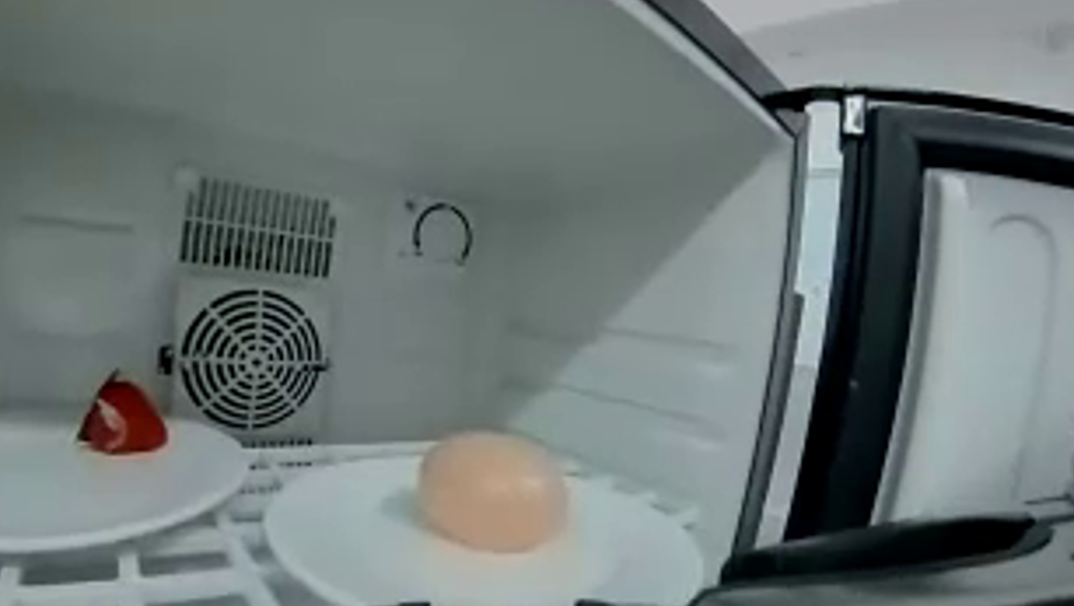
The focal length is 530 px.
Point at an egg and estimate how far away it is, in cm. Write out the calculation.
Location: (495, 488)
Opposite edges: (418, 493), (564, 493)
Size in pixels = 564 - 418 = 146 px
Physical size: about 5.1 cm
Distance = focal length * physical size / size in pixels = 530 * 5.1 / 146 = 18.5 cm
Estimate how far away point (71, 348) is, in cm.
22.2
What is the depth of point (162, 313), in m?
0.250
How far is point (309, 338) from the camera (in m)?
0.297
